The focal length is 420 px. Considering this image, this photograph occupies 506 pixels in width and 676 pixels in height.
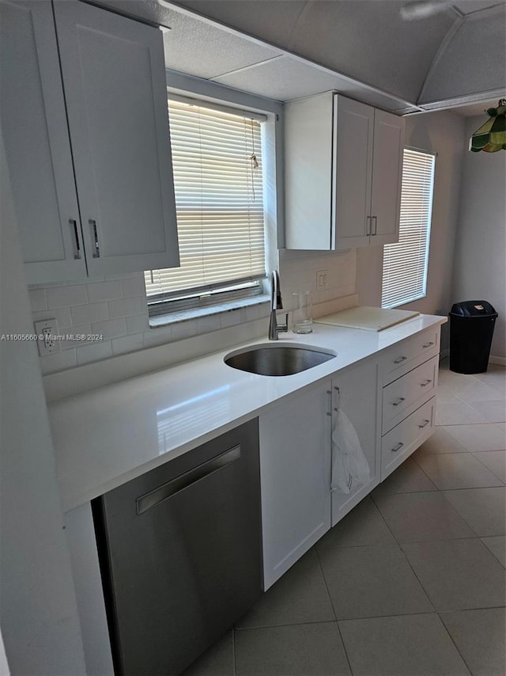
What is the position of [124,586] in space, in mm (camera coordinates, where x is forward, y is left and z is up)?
(1209, 367, -708)

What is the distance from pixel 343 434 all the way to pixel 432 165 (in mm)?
3310

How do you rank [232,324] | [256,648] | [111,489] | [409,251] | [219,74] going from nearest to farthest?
[111,489] → [256,648] → [219,74] → [232,324] → [409,251]

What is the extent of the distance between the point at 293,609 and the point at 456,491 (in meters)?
1.30

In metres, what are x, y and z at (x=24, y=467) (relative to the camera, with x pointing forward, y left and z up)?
(0.76, 0.41, -0.23)

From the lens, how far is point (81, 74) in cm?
128

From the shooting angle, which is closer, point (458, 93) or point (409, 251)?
point (458, 93)

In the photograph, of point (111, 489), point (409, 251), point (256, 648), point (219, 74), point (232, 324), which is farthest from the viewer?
point (409, 251)

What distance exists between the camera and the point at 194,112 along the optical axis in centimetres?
208

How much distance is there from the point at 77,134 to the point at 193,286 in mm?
1037

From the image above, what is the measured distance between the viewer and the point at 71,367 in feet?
5.57

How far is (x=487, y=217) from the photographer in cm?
446

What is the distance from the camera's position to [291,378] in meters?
1.80

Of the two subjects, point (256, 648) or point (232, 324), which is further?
point (232, 324)

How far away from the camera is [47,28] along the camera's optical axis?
3.91 ft

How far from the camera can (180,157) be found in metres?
2.06

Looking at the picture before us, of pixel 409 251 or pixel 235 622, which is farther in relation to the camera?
pixel 409 251

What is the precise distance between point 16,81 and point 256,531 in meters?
1.65

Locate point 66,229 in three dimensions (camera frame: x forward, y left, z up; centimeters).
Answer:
(130, 57, 33)

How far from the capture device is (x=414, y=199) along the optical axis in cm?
401

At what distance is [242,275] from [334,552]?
61.1 inches

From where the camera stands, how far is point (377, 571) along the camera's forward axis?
1956mm

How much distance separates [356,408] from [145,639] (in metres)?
1.30
